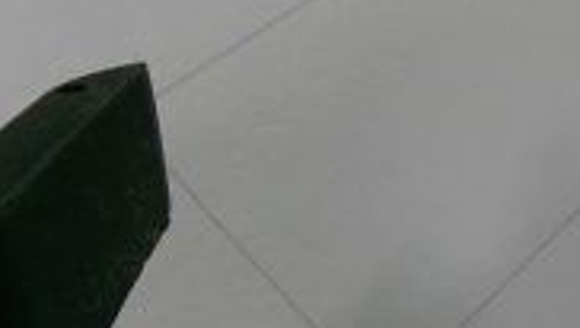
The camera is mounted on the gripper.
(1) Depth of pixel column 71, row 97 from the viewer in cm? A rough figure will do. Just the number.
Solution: 9
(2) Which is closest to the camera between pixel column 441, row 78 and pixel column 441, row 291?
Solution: pixel column 441, row 291
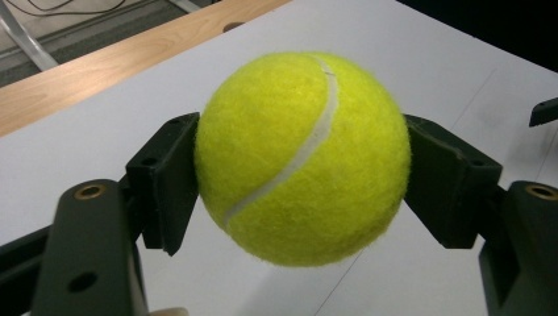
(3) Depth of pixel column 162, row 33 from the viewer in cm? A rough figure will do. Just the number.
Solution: 41
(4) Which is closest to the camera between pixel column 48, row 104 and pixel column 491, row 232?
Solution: pixel column 491, row 232
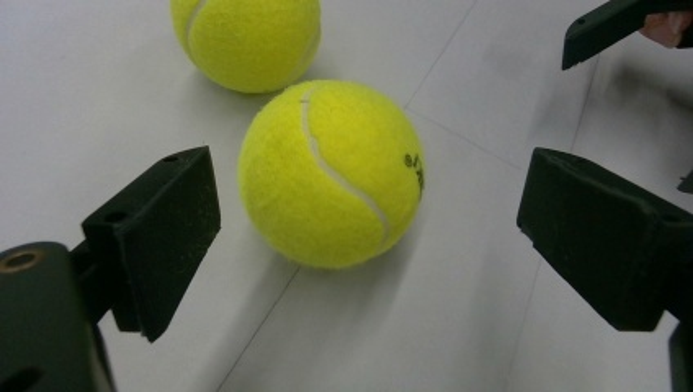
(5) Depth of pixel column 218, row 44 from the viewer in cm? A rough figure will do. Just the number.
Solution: 15
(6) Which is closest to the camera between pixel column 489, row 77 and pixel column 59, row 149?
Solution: pixel column 59, row 149
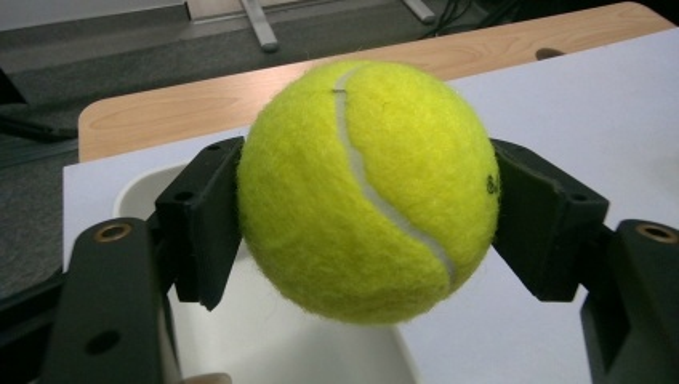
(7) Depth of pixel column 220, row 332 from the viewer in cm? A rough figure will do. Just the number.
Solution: 21
